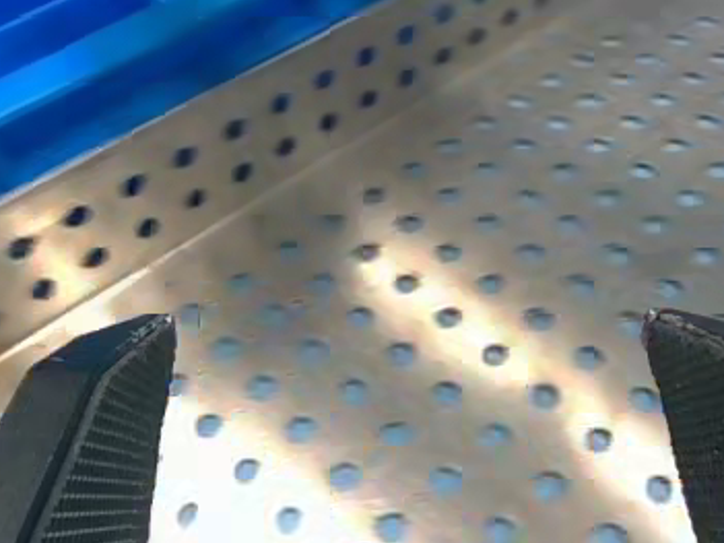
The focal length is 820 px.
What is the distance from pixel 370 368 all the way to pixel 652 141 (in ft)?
0.383

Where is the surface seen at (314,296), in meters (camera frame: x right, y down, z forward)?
(-0.013, 0.006, 0.216)

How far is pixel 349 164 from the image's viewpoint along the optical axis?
0.249 meters

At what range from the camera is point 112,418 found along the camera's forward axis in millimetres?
78

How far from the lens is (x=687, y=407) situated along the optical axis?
3.84 inches

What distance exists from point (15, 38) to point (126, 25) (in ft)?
0.209

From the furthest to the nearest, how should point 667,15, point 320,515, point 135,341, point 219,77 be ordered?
point 667,15 → point 219,77 → point 320,515 → point 135,341

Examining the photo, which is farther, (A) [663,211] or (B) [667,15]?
(B) [667,15]

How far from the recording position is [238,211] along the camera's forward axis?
0.778 feet

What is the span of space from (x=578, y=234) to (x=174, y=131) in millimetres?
112

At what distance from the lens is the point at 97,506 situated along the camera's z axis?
73 millimetres

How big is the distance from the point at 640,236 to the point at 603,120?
0.049 m

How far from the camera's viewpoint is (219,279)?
221 millimetres

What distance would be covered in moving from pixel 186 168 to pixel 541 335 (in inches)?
3.98

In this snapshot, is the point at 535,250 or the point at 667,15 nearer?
the point at 535,250

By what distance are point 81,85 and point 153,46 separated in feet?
0.067

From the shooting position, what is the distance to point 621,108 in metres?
0.260

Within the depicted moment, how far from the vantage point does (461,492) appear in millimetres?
179

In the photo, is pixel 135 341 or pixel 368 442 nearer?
pixel 135 341

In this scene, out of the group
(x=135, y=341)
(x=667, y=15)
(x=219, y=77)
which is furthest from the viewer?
(x=667, y=15)

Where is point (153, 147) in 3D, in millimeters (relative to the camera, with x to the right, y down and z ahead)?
(-53, -31, 203)

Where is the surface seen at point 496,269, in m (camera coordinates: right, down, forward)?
(0.035, -0.001, 0.220)

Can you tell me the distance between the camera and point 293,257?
225 mm
